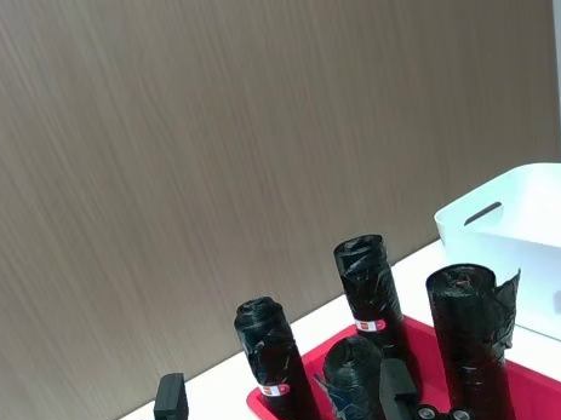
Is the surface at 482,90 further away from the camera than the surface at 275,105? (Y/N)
Y

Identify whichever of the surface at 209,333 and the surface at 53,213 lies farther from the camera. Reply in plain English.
Of the surface at 209,333 and the surface at 53,213, the more remote from the camera is the surface at 209,333.

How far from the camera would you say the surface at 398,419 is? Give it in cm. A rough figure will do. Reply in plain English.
The camera sees the surface at 398,419 at a depth of 16 cm.

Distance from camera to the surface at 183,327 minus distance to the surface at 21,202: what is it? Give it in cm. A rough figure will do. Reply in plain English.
From the camera, the surface at 183,327 is more distant than the surface at 21,202 by 11 cm.

